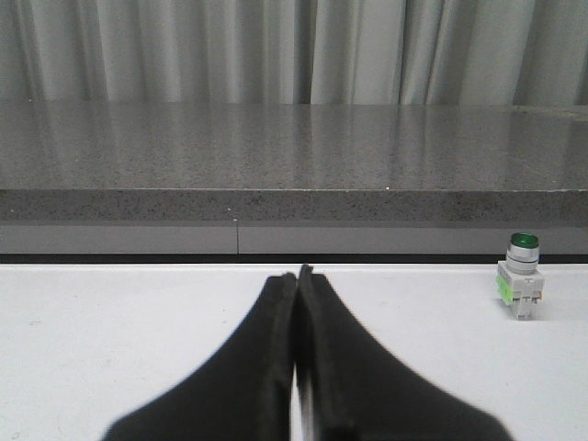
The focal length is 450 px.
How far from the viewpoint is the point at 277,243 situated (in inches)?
21.75

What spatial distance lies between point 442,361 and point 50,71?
1113 millimetres

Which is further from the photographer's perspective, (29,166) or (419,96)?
(419,96)

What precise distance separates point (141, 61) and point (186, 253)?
2.444ft

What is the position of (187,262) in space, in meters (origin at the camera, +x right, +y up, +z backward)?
(-0.133, -0.077, -0.562)

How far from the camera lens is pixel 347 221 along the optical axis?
0.532 metres

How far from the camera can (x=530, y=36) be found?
1100 millimetres

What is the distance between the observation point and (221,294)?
1.602ft

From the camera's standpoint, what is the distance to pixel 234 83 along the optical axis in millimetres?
1098

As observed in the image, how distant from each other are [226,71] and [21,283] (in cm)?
73.0

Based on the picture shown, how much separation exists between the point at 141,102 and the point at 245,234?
2.375 feet

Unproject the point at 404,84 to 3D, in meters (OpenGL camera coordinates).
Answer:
(0.267, 0.280, -1.099)

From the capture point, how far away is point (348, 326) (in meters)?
0.089

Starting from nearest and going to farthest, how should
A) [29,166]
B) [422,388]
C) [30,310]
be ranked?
[422,388] < [30,310] < [29,166]

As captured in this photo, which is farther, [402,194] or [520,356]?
[402,194]

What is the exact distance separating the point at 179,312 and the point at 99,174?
0.729 feet

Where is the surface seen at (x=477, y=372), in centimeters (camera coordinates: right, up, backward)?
(15.2, -14.4, -37.9)

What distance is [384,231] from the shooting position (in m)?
0.542

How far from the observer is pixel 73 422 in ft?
1.086

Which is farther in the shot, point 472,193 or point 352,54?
point 352,54

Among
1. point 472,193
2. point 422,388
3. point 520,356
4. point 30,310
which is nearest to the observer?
point 422,388

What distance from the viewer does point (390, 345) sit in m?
0.412

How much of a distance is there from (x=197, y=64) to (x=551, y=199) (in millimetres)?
872
